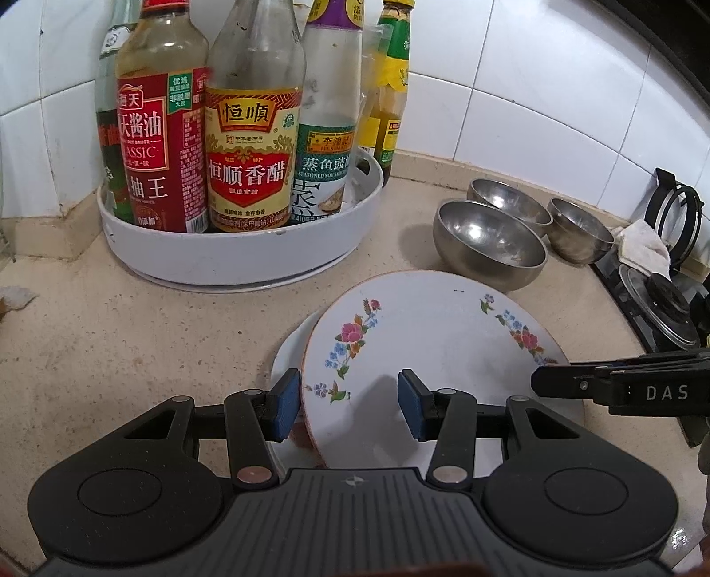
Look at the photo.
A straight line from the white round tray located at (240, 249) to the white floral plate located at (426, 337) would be 13.6 centimeters long.
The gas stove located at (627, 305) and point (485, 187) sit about 26.0 centimeters from each other.
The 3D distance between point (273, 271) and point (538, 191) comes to 48.5 centimeters.
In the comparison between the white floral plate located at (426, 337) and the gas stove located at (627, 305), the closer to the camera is the white floral plate.
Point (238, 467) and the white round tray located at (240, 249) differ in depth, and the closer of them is point (238, 467).
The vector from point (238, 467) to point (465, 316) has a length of 17.7 centimeters.
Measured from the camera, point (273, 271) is 24.3 centimeters away.
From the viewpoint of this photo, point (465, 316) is 20.7 centimeters away.
